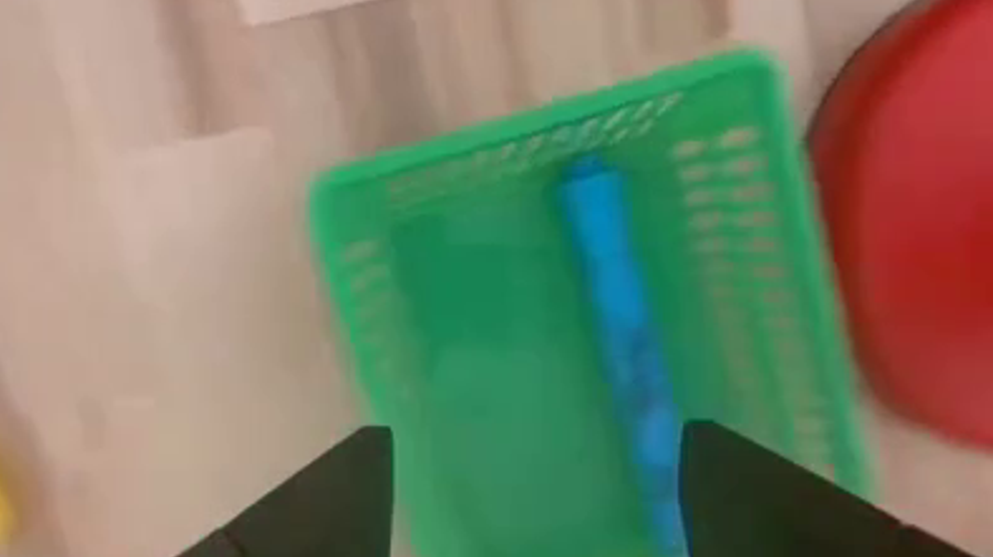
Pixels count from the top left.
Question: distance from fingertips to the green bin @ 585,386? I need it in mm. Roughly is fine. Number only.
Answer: 142

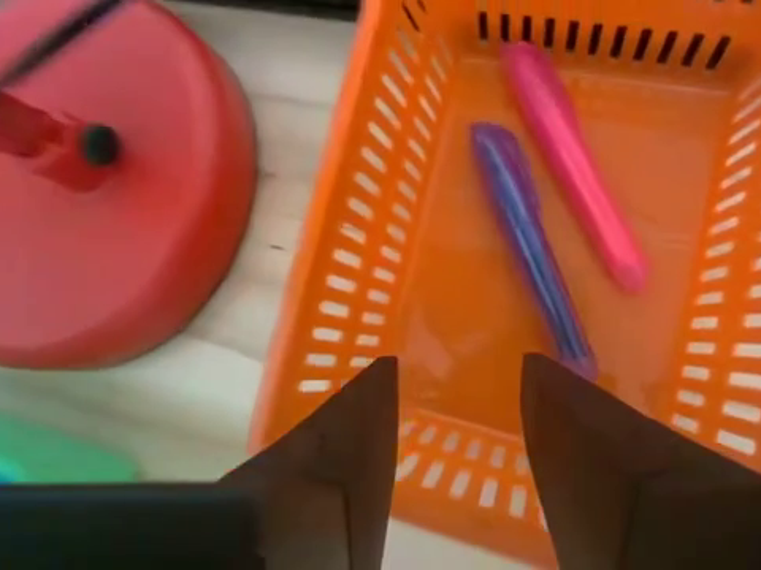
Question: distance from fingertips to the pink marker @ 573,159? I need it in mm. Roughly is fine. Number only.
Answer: 90

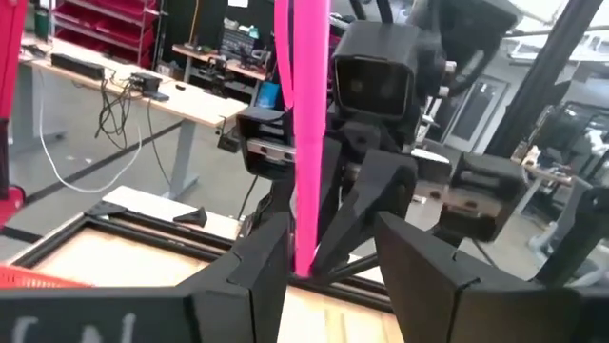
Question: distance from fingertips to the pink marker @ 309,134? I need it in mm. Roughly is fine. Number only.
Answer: 35

